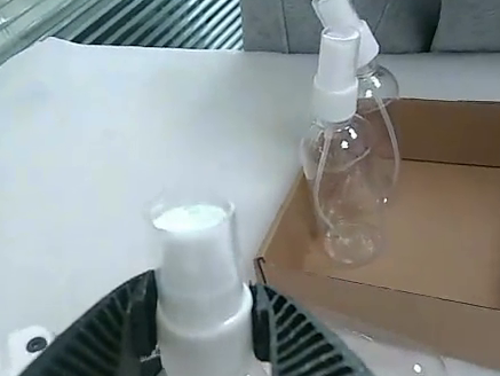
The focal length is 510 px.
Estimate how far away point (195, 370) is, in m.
0.128
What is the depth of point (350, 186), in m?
0.290
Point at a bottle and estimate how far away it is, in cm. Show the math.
Location: (340, 157)
Edge pixels: (301, 154), (373, 141)
Size in pixels = sqrt((373 - 301)**2 + (154 - 141)**2) = 73 px
Physical size ~ 3.9 cm
Depth = focal length * physical size / size in pixels = 510 * 3.9 / 73 = 27.2 cm
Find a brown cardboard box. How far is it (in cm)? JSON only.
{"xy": [477, 273], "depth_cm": 30.0}
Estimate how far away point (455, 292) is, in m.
0.295
